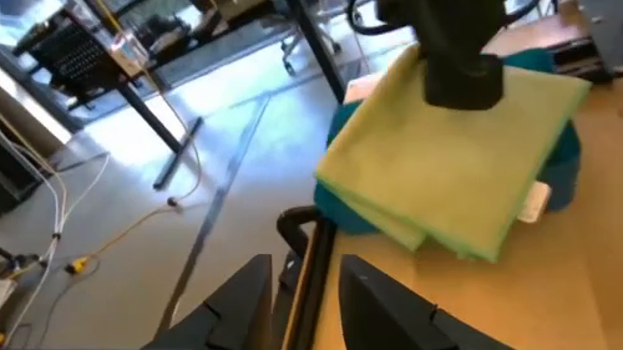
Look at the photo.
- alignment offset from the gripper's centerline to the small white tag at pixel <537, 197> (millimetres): right by 213, down by 55
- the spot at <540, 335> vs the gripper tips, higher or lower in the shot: lower
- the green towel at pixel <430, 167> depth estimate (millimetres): 368
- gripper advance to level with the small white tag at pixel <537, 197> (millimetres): 223
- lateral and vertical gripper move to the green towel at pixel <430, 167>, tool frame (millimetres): right by 134, down by 39
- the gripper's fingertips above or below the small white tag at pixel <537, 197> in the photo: below
